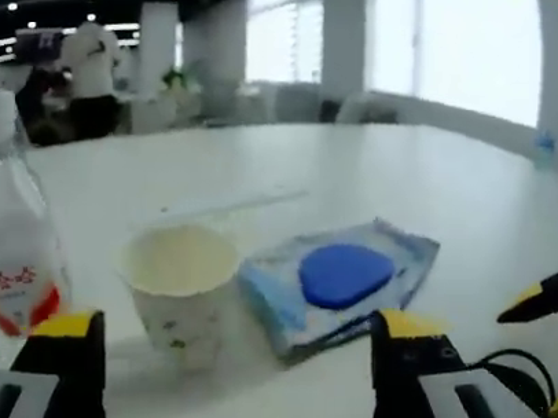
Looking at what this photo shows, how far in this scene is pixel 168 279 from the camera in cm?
14.9

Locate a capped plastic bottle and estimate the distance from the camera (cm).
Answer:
[4, 219], 7.8 cm

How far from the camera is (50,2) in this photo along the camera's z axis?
9.000 feet

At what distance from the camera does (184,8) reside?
4.76 m

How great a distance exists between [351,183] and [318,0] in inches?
127.36

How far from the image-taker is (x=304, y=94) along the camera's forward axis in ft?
7.84

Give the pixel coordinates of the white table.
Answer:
(362, 164)

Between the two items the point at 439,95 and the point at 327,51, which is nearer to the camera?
the point at 439,95

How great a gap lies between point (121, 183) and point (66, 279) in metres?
0.38

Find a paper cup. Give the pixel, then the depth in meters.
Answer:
(180, 293), 0.129 meters

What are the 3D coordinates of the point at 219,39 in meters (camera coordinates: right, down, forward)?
(-1.018, -3.124, 4.652)

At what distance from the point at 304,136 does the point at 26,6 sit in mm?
5345

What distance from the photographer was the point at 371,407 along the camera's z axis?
0.15 metres

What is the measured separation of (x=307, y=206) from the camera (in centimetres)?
42.3

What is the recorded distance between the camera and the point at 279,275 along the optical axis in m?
0.25

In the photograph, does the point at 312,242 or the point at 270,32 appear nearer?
the point at 312,242

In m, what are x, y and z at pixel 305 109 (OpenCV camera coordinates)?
(0.249, -0.859, 2.438)

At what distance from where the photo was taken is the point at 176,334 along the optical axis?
14.3 centimetres

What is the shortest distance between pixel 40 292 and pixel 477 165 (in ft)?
3.56

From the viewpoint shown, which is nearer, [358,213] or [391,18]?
[358,213]
